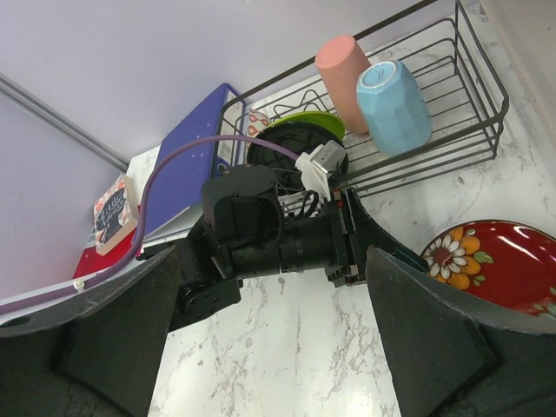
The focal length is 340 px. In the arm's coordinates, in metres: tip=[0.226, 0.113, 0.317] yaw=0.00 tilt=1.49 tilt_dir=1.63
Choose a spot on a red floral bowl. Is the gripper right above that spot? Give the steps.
Red floral bowl: at (500, 261)
Spot straight below the gripper: (428, 364)
Error right in the picture: about 0.101 m
Error up in the picture: about 0.091 m
Picture right, in the arm's axes = (cos(yaw), sin(yaw)) = (cos(0.00), sin(0.00)) = (1.000, 0.000)
Picture up, in the arm's axes = (-sin(yaw), cos(yaw)) = (0.000, 1.000)
Move = error right * picture right + error up * picture up = 0.101 * (1.000, 0.000) + 0.091 * (0.000, 1.000) = (0.101, 0.091) m
Target = tip + move = (0.226, 0.113) + (0.101, 0.091) = (0.327, 0.204) m
Distance to move = sqrt(0.101^2 + 0.091^2) = 0.136 m
Lined up (within 0.02 m)? 0.136 >= 0.02, so no
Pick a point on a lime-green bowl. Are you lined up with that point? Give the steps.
Lime-green bowl: at (325, 119)
Spot straight below the gripper: (428, 364)
Error right in the picture: about -0.041 m
Error up in the picture: about 0.313 m
Picture right, in the arm's axes = (cos(yaw), sin(yaw)) = (cos(0.00), sin(0.00)) = (1.000, 0.000)
Picture up, in the arm's axes = (-sin(yaw), cos(yaw)) = (0.000, 1.000)
Move = error right * picture right + error up * picture up = -0.041 * (1.000, 0.000) + 0.313 * (0.000, 1.000) = (-0.041, 0.313) m
Target = tip + move = (0.226, 0.113) + (-0.041, 0.313) = (0.185, 0.426) m
Distance to move = sqrt((-0.041)^2 + 0.313^2) = 0.316 m
Lined up (within 0.02 m)? 0.316 >= 0.02, so no
